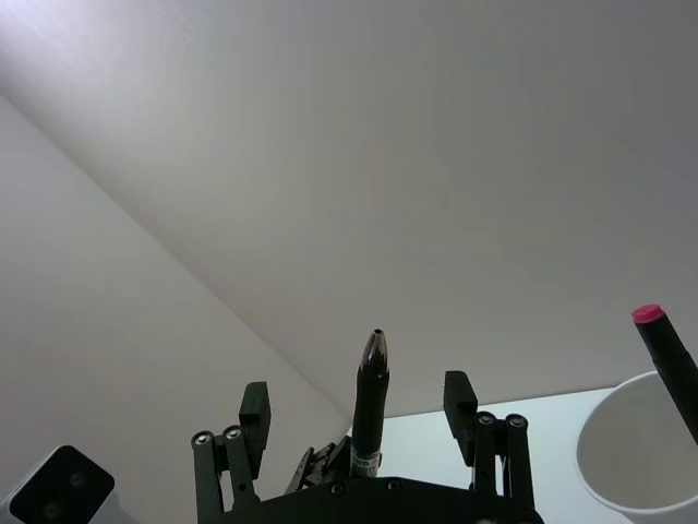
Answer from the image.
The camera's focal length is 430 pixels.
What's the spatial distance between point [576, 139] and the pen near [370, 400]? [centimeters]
Approximately 24.9 centimeters
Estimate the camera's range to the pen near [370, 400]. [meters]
Approximately 0.161 meters
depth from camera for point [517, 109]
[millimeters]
Approximately 309 millimeters
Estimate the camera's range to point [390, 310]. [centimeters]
Approximately 57.1 centimeters
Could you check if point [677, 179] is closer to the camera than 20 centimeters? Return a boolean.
False
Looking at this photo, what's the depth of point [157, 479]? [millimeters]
Approximately 680 millimeters
